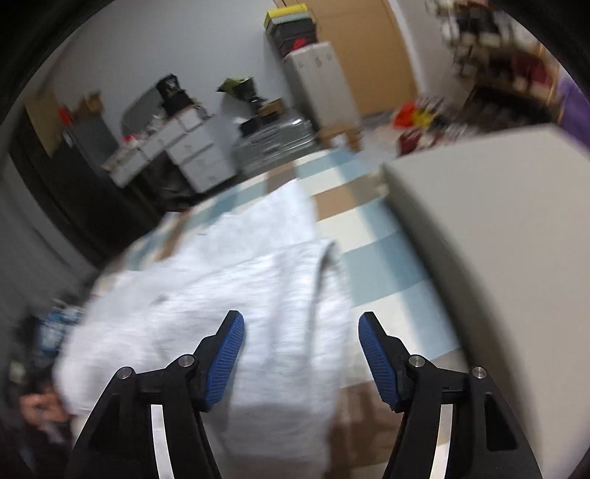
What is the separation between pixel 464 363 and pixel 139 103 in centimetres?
217.1

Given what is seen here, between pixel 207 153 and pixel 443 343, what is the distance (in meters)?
1.557

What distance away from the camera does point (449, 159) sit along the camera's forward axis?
16.9 cm

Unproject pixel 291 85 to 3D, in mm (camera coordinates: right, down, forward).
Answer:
(-35, -1106, 1378)

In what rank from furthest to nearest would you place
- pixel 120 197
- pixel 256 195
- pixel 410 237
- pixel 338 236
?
pixel 120 197
pixel 256 195
pixel 338 236
pixel 410 237

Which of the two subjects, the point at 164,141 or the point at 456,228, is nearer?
the point at 456,228

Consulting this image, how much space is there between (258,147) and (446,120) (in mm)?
1062

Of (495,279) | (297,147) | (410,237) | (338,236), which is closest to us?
(495,279)

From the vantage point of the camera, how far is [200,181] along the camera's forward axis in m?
1.483

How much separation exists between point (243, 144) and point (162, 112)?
82.2 cm

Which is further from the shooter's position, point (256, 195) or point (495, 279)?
point (256, 195)

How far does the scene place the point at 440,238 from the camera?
4.80 inches

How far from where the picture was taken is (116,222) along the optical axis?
1539 millimetres

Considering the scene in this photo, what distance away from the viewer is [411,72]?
1.274 meters

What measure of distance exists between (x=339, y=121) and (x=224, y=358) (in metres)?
1.413

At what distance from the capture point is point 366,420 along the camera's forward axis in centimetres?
10.2

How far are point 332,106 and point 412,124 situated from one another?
1.643ft

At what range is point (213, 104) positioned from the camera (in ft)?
4.781

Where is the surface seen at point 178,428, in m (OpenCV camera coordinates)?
(-0.033, 0.050, 0.040)

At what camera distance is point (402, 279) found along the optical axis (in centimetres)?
16.5

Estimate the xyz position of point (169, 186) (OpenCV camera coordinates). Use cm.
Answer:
(-97.3, -42.1, 156.0)

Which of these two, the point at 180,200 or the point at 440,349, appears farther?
the point at 180,200

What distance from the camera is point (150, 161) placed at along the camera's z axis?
1.309 metres
